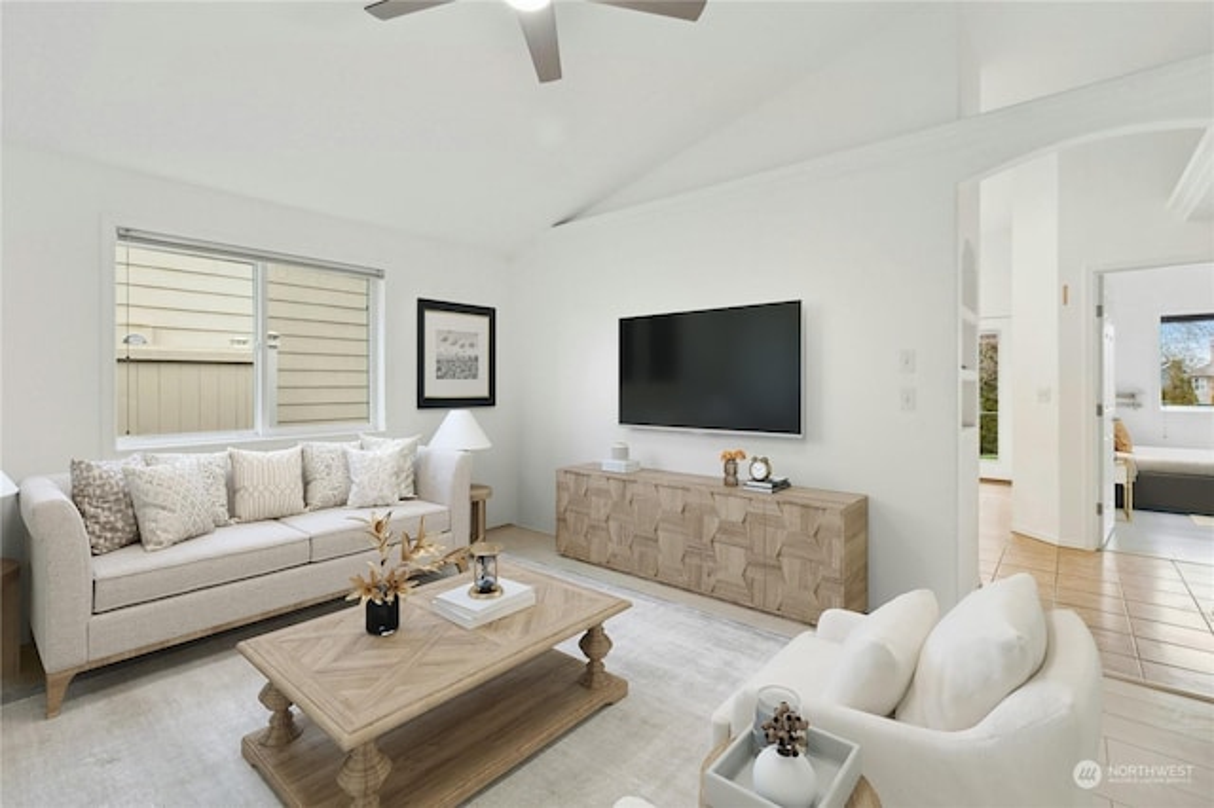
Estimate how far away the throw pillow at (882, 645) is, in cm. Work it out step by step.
Endpoints: (917, 589), (863, 712)
Physical size ~ 31.7 cm
Size in the image = sqrt((917 - 863)**2 + (712 - 589)**2) = 134 px
Focal length ~ 580 px
Distance = focal length * physical size / size in the image = 580 * 31.7 / 134 = 137.2 cm
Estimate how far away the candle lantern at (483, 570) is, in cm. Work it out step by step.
Endpoints: (485, 541), (485, 599)
Physical size ~ 23.2 cm
Size in the image = 599 - 541 = 58 px
Distance = focal length * physical size / size in the image = 580 * 23.2 / 58 = 232.0 cm
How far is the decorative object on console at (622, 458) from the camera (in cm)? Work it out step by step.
Endpoints: (600, 465), (639, 465)
Physical size ~ 27.9 cm
Size in the image = 639 - 600 = 39 px
Distance = focal length * physical size / size in the image = 580 * 27.9 / 39 = 414.9 cm
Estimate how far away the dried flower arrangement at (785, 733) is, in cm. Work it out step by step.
Endpoints: (785, 702), (785, 756)
Physical size ~ 10.6 cm
Size in the image = 756 - 702 = 54 px
Distance = focal length * physical size / size in the image = 580 * 10.6 / 54 = 113.9 cm
